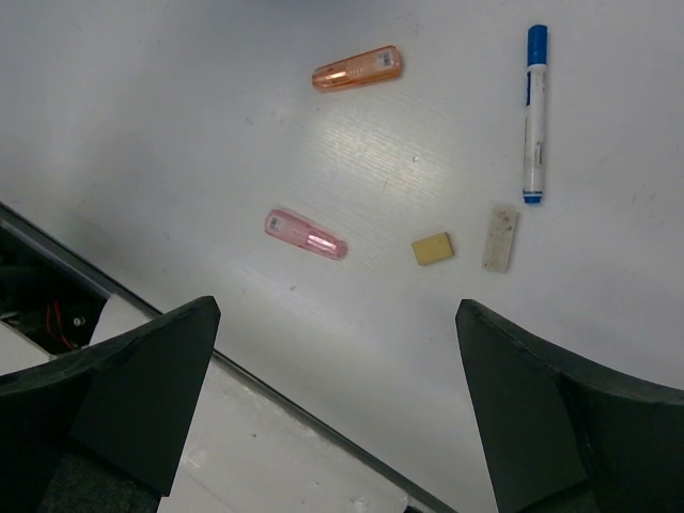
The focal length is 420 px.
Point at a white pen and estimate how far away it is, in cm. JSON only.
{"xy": [538, 36], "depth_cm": 33.5}
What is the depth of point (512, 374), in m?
0.098
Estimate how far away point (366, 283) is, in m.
0.406
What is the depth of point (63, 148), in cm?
50.6
